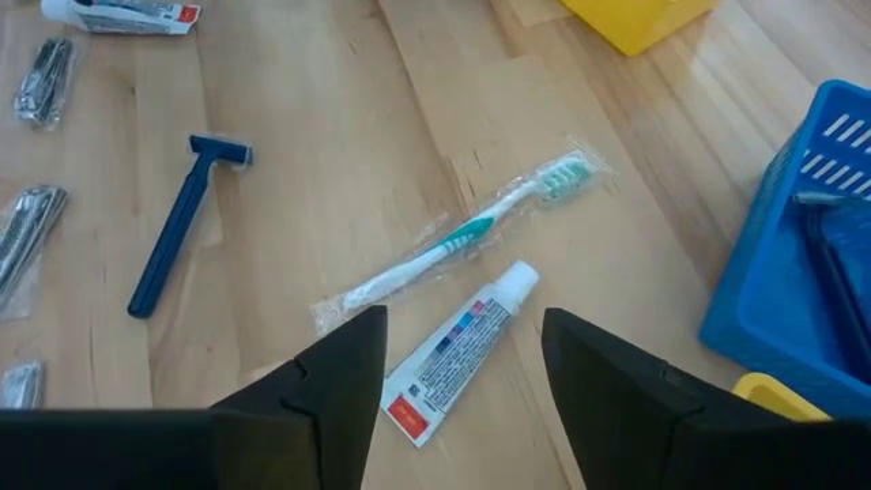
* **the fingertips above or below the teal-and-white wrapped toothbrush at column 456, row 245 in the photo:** below
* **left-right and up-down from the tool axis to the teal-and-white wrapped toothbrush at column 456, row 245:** right: 0.003 m, then down: 0.030 m
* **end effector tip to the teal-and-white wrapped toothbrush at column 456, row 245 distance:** 0.138 m
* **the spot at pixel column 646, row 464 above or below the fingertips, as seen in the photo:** below
